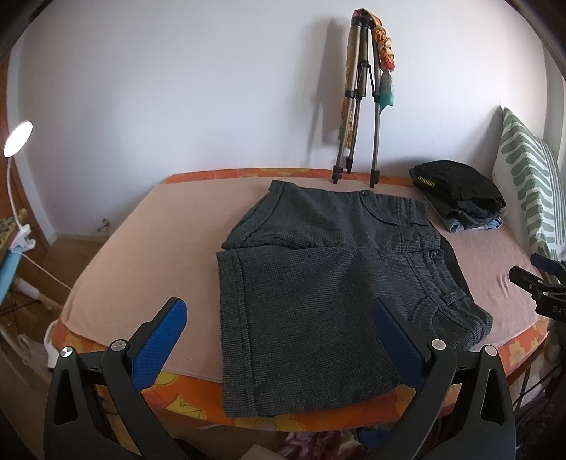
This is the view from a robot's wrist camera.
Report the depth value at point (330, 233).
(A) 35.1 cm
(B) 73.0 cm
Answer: (A)
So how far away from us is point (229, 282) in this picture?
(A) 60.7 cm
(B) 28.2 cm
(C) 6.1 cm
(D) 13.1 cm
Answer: (B)
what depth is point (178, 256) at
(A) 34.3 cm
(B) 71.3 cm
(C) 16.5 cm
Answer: (A)
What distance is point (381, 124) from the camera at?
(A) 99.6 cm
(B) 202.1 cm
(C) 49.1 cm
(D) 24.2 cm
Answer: (C)
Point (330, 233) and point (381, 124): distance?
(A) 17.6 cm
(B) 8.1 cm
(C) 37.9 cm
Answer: (C)
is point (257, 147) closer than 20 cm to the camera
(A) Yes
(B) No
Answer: (B)
